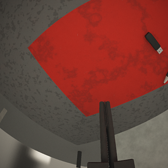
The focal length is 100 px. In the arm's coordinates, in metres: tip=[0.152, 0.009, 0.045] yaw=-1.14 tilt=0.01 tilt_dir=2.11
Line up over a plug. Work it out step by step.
Plug: at (153, 42)
Spot straight below the gripper: (101, 73)
Gap right in the image ≈ 0.100 m
Gap up in the image ≈ 0.075 m
Image right, in the arm's axes = (cos(yaw), sin(yaw)) = (cos(-1.14), sin(-1.14)) = (0.418, -0.909)
Image up, in the arm's axes = (-sin(yaw), cos(yaw)) = (0.909, 0.418)
Move = gap right × image right + gap up × image up = 0.100 × (0.418, -0.909) + 0.075 × (0.909, 0.418) = (0.110, -0.060) m
Goal = tip + move = (0.152, 0.009) + (0.110, -0.060) = (0.262, -0.051) m
Length of the move = √(0.110² + (-0.060)²) = 0.125 m
Already lined up (within 0.02 m)? 0.125 ≥ 0.02, so no
